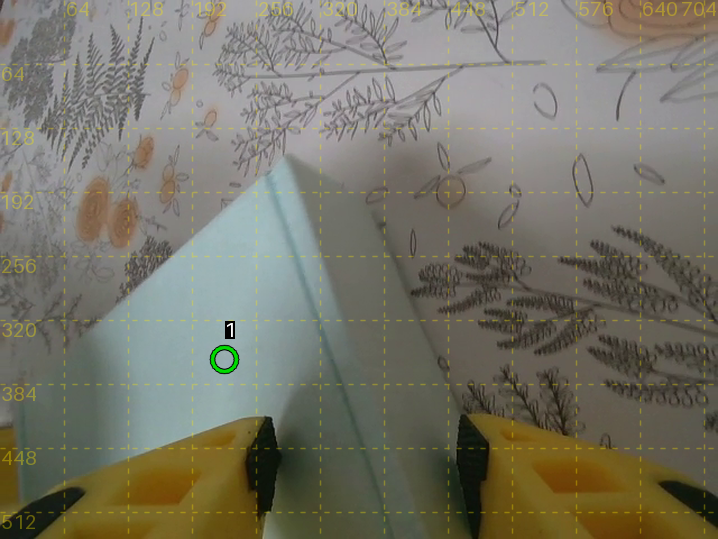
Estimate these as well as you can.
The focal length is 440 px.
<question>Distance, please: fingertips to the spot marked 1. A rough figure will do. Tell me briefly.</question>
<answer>Roughly 0.04 meters.</answer>
